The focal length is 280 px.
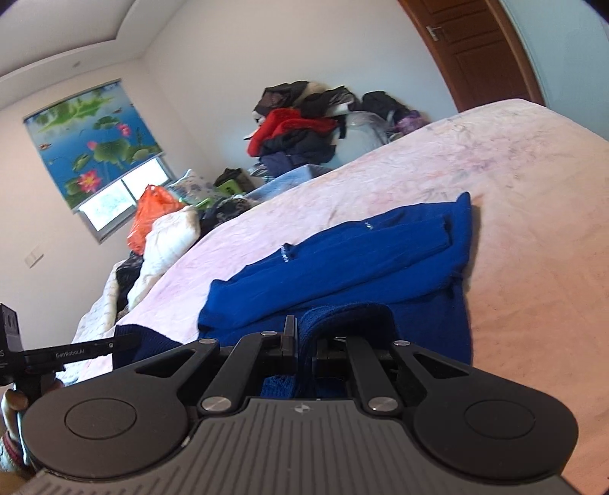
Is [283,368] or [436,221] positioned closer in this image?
[283,368]

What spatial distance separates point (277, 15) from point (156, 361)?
9.621ft

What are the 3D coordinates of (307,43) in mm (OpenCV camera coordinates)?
(55, -1895, 2040)

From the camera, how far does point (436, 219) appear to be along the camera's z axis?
33.0 centimetres

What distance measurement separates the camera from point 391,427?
48mm

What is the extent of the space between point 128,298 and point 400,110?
2225 millimetres

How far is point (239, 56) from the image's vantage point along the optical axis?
2295mm

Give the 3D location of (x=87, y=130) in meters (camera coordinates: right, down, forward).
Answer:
(-2.109, -1.214, 2.002)

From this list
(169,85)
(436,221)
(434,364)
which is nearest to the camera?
(434,364)

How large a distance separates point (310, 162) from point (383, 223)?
1671 mm

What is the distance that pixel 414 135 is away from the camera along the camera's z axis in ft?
2.300

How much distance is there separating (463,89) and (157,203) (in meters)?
2.438

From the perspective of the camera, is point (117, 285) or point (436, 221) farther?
point (117, 285)

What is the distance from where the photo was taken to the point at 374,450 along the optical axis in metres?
0.042

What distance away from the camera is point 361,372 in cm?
7.1

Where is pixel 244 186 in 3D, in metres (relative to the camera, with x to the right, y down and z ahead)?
(-0.620, -0.737, 3.010)

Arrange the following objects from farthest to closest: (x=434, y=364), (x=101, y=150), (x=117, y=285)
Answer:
(x=101, y=150) > (x=117, y=285) > (x=434, y=364)

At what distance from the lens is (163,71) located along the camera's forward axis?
2.598 metres

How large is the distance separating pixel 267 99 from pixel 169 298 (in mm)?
1893

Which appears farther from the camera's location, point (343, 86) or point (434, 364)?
point (343, 86)

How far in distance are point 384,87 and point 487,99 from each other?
92.0cm

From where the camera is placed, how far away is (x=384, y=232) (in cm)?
38.2

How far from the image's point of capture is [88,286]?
1889mm
